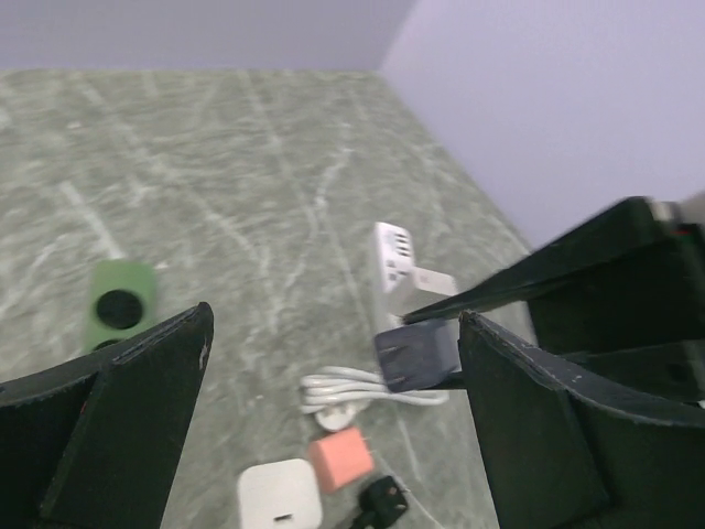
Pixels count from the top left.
> Gripper stays still; the green power strip at pixel (x=123, y=285) moves. Left or right in the image to align?
right
> Locate the green power strip at pixel (x=123, y=285) first; is the plug at pixel (x=382, y=501) on its left or right side in the image?
right
> Toward the plug at pixel (x=382, y=501) in the image: is the green power strip at pixel (x=123, y=285) moved up or down?
down
